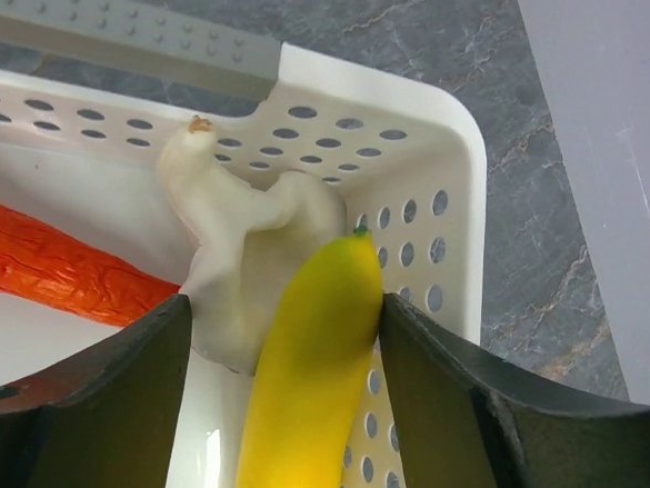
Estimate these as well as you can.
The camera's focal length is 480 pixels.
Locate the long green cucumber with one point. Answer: Not found.
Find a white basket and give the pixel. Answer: x=377, y=102
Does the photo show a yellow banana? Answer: Yep.
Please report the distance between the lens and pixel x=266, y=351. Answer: 146 millimetres.
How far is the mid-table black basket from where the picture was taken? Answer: Not in frame.
